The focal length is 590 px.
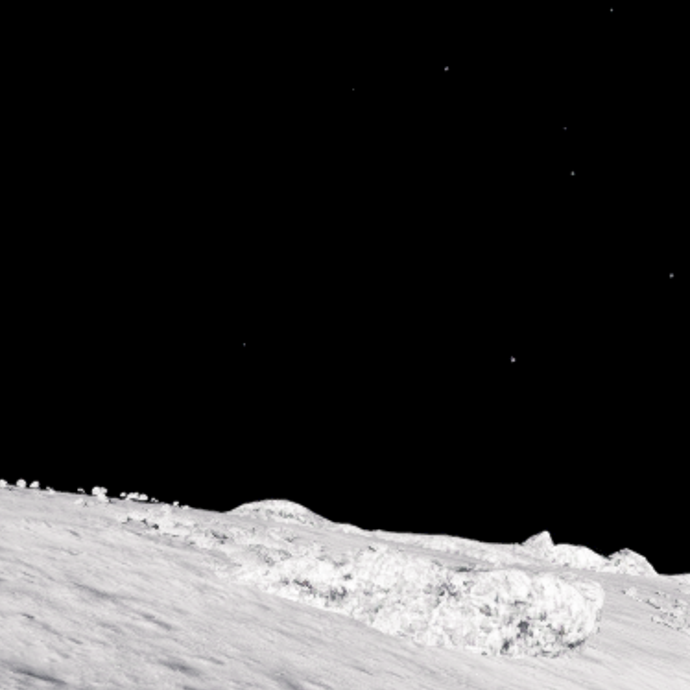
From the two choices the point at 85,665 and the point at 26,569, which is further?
the point at 26,569

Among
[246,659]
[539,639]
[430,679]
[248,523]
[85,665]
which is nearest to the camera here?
[85,665]

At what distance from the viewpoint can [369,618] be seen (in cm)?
1606

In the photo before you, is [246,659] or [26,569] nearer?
[246,659]

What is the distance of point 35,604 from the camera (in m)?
11.9

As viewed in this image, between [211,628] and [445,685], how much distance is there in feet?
18.1

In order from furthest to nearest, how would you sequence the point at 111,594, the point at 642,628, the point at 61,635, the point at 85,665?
1. the point at 642,628
2. the point at 111,594
3. the point at 61,635
4. the point at 85,665

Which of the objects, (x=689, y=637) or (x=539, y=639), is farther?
(x=689, y=637)

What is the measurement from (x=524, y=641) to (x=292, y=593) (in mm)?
7228

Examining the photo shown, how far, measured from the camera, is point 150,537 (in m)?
20.3

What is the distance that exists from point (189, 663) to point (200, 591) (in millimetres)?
5536

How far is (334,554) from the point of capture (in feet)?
74.8

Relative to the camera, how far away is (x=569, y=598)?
54.5ft

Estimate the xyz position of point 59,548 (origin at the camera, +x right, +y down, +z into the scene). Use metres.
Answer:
(-7.75, 5.91, 16.92)

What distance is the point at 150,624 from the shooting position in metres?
12.2

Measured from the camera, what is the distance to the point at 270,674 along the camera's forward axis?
10813mm

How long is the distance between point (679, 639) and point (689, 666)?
11.3ft

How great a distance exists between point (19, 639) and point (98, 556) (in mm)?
7397

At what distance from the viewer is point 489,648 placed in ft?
51.6

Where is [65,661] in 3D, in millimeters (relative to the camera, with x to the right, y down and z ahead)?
(-4348, 5109, 9323)

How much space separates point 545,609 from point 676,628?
12143 millimetres

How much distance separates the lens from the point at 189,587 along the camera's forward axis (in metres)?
15.9

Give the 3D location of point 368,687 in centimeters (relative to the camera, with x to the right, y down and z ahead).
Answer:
(47, 721, 1131)
